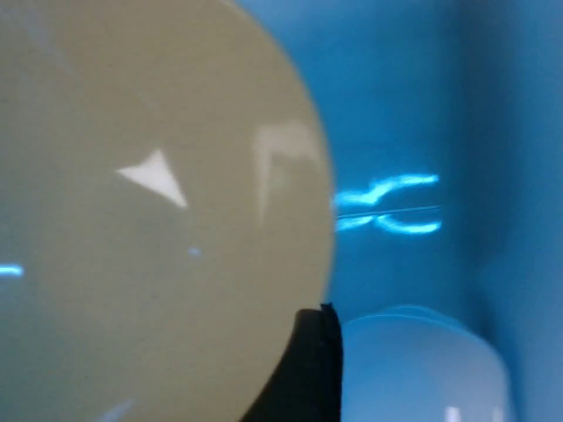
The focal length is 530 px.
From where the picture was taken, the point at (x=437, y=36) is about 15.7 inches away.
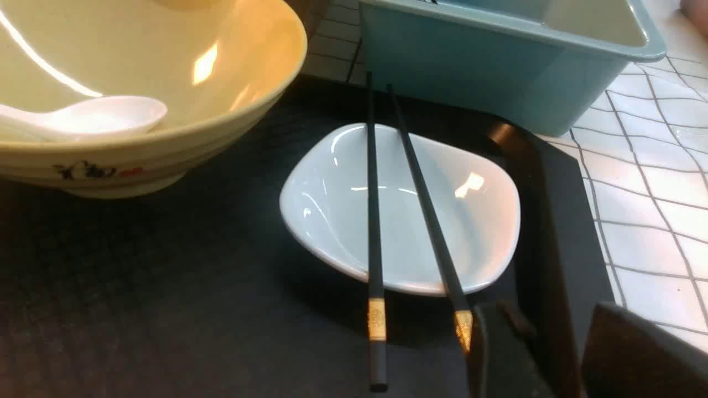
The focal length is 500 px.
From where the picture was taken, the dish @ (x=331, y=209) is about 11.1 inches away.
